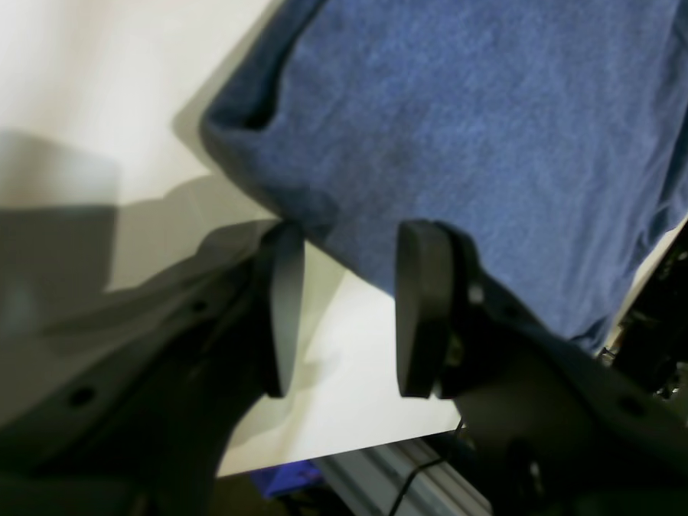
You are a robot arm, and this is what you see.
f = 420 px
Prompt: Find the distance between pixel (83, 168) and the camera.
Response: Pixel (83, 168) is at a depth of 3.3 inches.

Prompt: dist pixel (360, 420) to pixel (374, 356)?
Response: A string stretched from pixel (360, 420) to pixel (374, 356) would measure 1.7 inches.

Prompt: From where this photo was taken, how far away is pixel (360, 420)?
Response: The depth at pixel (360, 420) is 8.2 inches.

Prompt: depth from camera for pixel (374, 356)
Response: The depth at pixel (374, 356) is 7.4 inches.

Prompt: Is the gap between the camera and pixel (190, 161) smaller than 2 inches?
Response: No

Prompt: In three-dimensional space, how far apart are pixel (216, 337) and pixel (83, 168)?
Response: The distance from pixel (216, 337) to pixel (83, 168) is 1.7 inches.

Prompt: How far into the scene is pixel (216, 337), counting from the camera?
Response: The camera is separated from pixel (216, 337) by 3.0 inches.

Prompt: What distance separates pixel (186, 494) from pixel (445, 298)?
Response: The direct distance between pixel (186, 494) and pixel (445, 298) works out to 2.3 inches.

